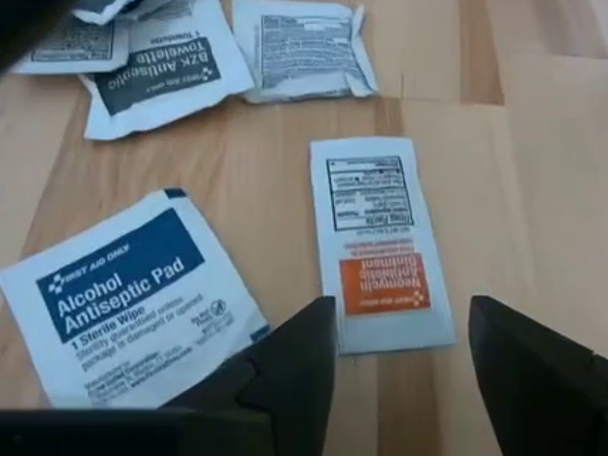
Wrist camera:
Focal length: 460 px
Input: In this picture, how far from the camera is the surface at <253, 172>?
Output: 132 millimetres
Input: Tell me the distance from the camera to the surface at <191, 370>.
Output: 107 millimetres
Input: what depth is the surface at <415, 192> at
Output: 128 millimetres
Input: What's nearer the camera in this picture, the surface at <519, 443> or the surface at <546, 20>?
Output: the surface at <519, 443>
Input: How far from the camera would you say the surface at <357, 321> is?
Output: 111 millimetres
